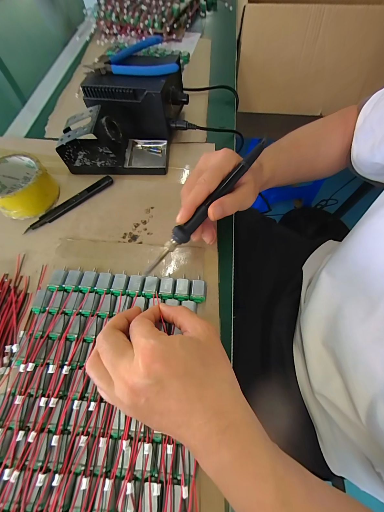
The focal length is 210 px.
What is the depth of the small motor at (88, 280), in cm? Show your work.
Edges: (92, 271), (85, 292)
Physical span parallel to the image plane: about 2.9 cm
Apparent span = sqrt((92 - 85)^2 + (292 - 271)^2) = 22 px
Distance from the camera = focal length * physical span / apparent span = 210 * 2.9 / 22 = 27.7 cm
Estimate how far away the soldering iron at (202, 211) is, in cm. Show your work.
Edges: (259, 156), (148, 267)
Physical span parallel to the image plane: about 17.5 cm
Apparent span = sqrt((259 - 148)^2 + (267 - 156)^2) = 157 px
Distance from the camera = focal length * physical span / apparent span = 210 * 17.5 / 157 = 23.4 cm
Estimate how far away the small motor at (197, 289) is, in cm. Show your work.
Edges: (200, 279), (197, 303)
Physical span parallel to the image plane: about 3.0 cm
Apparent span = sqrt((200 - 197)^2 + (303 - 279)^2) = 24 px
Distance from the camera = focal length * physical span / apparent span = 210 * 3.0 / 24 = 26.2 cm
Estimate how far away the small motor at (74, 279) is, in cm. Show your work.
Edges: (76, 269), (69, 291)
Physical span parallel to the image plane: about 2.9 cm
Apparent span = sqrt((76 - 69)^2 + (291 - 269)^2) = 23 px
Distance from the camera = focal length * physical span / apparent span = 210 * 2.9 / 23 = 26.5 cm
